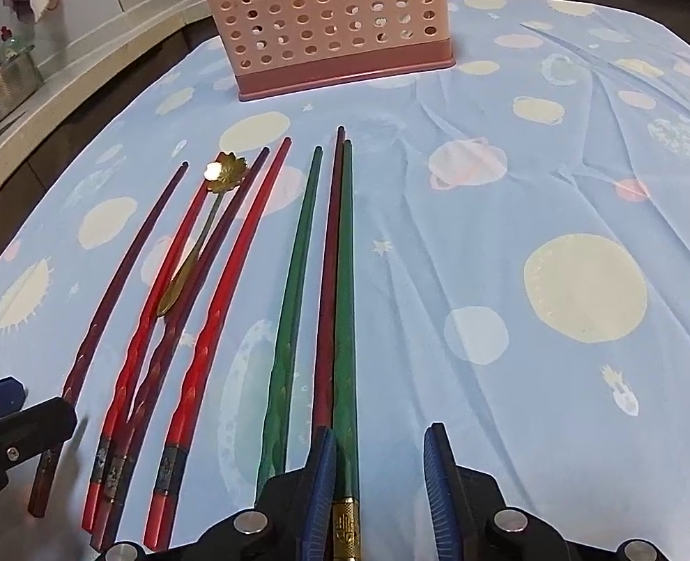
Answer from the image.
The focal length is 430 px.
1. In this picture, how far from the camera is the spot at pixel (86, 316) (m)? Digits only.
0.207
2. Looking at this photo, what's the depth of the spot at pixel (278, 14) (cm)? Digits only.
28.6
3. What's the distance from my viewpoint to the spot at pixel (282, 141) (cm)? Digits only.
26.6
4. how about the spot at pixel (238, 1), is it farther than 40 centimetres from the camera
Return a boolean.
false
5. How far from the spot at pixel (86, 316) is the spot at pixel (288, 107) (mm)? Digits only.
205
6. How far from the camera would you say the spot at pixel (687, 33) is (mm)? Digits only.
576
